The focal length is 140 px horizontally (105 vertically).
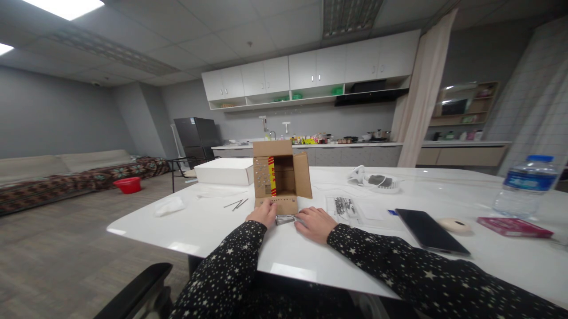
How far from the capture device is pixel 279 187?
0.66 meters

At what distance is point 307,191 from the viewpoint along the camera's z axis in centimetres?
44.4

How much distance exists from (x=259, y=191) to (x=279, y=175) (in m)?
0.16

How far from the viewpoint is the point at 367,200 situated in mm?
538

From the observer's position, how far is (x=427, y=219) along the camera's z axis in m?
0.40

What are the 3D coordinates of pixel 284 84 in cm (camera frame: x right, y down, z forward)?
(1.8, -163.5, 220.8)

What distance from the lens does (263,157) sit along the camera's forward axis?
51.6cm

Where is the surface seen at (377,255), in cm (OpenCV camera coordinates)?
(17.2, 22.9, 25.6)

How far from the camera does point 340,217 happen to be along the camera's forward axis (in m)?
0.43

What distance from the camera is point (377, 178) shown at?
0.61 metres

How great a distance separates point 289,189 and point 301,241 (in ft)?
1.12

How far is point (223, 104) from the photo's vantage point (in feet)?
8.80

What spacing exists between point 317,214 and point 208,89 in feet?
10.84

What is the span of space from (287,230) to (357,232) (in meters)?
0.17

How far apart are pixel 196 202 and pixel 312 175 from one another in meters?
0.59

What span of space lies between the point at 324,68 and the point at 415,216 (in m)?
2.52

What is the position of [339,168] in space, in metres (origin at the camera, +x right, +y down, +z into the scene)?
(0.364, 0.061, 0.904)

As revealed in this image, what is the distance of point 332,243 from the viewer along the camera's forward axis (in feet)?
1.02
